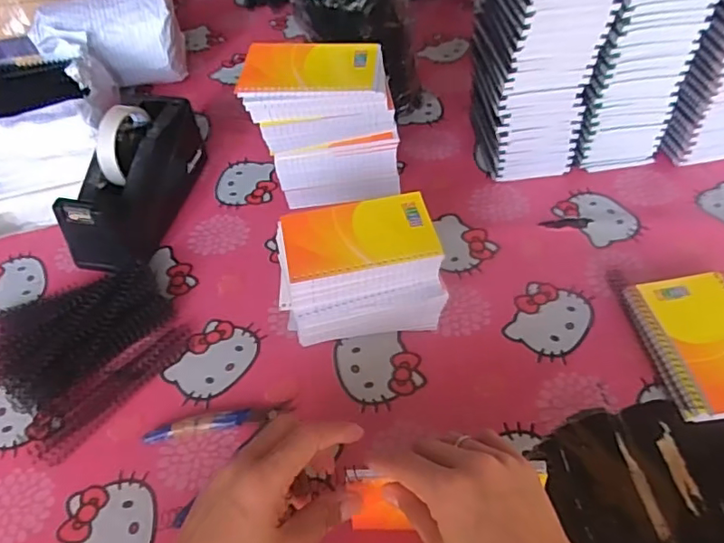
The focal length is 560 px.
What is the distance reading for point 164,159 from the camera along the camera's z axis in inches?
24.76

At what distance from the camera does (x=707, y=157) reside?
667 mm

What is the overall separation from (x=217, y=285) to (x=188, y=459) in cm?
18.6

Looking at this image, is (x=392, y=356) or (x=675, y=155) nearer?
(x=392, y=356)

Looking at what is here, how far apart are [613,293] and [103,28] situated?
0.723 meters

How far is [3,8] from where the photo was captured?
85.2 centimetres

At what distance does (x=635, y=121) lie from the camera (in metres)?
0.628

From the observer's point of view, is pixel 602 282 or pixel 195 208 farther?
pixel 195 208

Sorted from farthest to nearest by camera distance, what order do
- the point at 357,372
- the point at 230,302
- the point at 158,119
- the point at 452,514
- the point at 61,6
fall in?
the point at 61,6, the point at 158,119, the point at 230,302, the point at 357,372, the point at 452,514

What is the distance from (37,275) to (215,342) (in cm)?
23.6

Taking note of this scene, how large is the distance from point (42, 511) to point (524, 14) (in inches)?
23.28

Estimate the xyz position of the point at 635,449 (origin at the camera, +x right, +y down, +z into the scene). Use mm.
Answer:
(221, 143, 453)

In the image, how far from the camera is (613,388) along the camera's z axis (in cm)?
48.5

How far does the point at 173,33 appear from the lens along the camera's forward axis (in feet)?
2.652

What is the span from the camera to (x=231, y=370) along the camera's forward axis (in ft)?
1.707

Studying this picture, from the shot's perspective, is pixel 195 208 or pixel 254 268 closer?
pixel 254 268

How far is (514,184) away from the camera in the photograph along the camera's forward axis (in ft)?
2.171

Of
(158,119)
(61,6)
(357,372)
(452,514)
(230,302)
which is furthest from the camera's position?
(61,6)

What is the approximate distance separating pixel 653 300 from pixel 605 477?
169mm

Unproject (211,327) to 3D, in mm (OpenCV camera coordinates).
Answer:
(-148, 55, 553)

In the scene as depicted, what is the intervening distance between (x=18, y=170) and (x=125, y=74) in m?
0.198

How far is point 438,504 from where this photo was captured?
1.036 feet

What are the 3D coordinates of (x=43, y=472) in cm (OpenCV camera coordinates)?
(-26.4, 16.7, 46.6)
